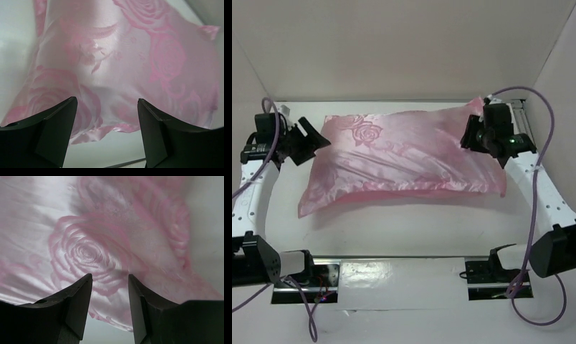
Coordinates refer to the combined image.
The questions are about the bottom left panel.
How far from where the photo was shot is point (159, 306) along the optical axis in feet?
0.22

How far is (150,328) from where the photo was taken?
0.06m

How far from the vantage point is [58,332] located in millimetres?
67

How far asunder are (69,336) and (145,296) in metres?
0.05

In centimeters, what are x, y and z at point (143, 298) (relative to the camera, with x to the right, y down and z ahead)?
(1.7, 2.3, 8.1)

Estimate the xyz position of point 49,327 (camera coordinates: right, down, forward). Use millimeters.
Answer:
(-28, 29, 58)

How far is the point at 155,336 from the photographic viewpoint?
0.06 metres

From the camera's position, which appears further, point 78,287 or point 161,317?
point 78,287

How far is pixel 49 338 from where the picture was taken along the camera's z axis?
0.203ft

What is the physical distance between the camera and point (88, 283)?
0.420 feet

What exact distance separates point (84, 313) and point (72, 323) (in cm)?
3.4

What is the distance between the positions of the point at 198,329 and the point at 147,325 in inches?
1.46

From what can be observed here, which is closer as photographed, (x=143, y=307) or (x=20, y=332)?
(x=20, y=332)

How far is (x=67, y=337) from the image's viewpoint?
0.256ft

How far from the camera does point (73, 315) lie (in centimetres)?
8.5

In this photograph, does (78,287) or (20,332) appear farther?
(78,287)
